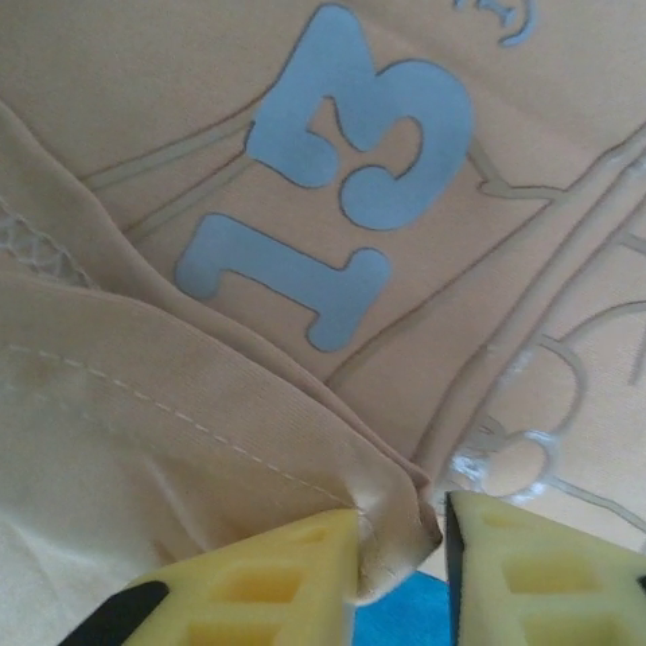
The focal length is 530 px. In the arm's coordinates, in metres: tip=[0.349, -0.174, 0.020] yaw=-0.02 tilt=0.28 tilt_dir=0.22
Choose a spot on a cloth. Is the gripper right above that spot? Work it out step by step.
Cloth: at (518, 268)
Spot straight below the gripper: (401, 520)
Offset right in the image ≈ 0.022 m
Offset up in the image ≈ 0.042 m
Image right, in the arm's axes = (cos(yaw), sin(yaw)) = (cos(-0.02), sin(-0.02)) = (1.000, -0.020)
Image up, in the arm's axes = (-sin(yaw), cos(yaw)) = (0.020, 1.000)
Move = offset right × image right + offset up × image up = 0.022 × (1.000, -0.020) + 0.042 × (0.020, 1.000) = (0.023, 0.042) m
Goal = tip + move = (0.349, -0.174) + (0.023, 0.042) = (0.372, -0.132) m
Length of the move = √(0.023² + 0.042²) = 0.048 m
Lined up (within 0.02 m)? 0.048 ≥ 0.02, so no
